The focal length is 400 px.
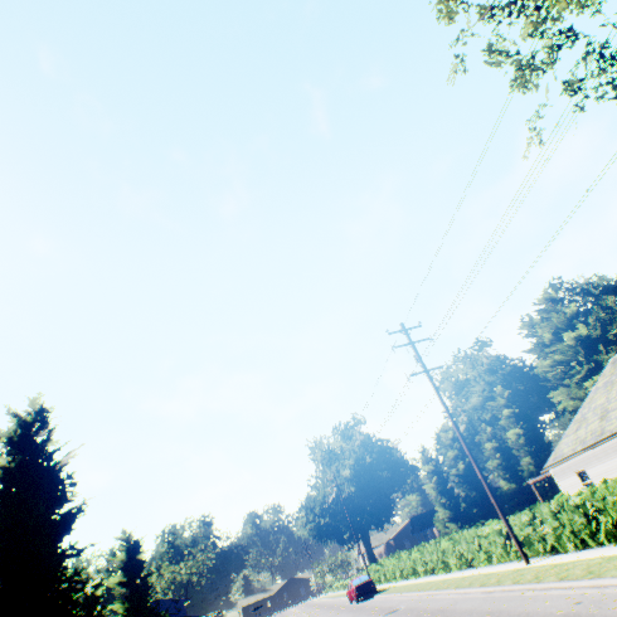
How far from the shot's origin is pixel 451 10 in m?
16.3

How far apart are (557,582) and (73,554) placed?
44.7 ft

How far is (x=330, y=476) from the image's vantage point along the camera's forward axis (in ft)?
221

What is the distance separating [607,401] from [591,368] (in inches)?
1231

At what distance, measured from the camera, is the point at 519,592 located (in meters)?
11.4

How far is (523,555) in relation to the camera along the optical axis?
48.9 ft

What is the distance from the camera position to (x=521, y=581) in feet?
39.9

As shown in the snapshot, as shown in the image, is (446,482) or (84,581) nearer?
(84,581)

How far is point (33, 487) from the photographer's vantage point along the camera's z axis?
12880 millimetres

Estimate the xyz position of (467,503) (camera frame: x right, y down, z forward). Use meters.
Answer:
(19.53, 23.81, 46.57)

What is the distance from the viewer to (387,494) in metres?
66.0

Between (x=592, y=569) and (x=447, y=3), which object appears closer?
(x=592, y=569)

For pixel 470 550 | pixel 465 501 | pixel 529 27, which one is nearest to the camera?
pixel 529 27

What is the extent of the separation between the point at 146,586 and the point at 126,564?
149 inches

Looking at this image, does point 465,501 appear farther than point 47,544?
Yes

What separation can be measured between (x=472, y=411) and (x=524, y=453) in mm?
10223

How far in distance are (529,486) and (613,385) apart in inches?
1231

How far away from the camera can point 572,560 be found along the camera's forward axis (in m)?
12.0

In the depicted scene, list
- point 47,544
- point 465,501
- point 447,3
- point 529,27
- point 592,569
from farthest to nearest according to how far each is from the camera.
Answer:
point 465,501 > point 447,3 > point 529,27 > point 47,544 > point 592,569

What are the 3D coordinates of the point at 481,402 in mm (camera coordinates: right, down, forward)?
(27358, 14909, 60816)

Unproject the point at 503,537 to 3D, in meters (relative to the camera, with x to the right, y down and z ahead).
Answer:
(9.66, 11.33, 18.69)

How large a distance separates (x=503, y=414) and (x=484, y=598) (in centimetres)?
4713

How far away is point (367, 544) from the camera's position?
209 ft
